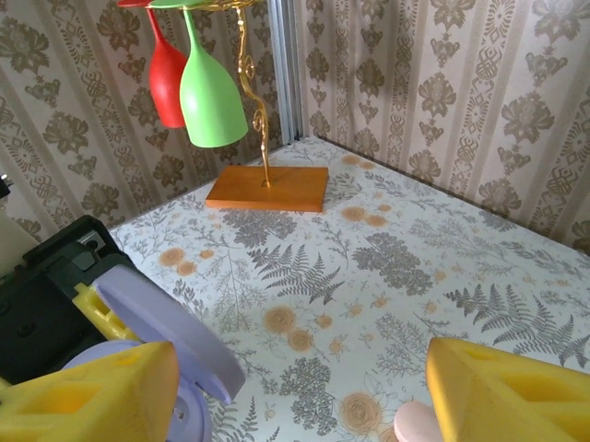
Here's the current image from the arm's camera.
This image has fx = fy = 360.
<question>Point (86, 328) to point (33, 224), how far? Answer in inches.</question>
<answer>approximately 22.8 inches</answer>
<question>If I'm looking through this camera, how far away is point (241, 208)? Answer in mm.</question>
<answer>approximately 651 millimetres</answer>
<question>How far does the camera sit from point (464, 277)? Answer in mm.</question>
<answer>approximately 490 millimetres</answer>
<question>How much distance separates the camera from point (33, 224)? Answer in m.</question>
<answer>approximately 0.624 metres</answer>
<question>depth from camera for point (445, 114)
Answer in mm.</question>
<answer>approximately 593 millimetres</answer>
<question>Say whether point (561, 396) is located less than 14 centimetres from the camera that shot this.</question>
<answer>yes</answer>
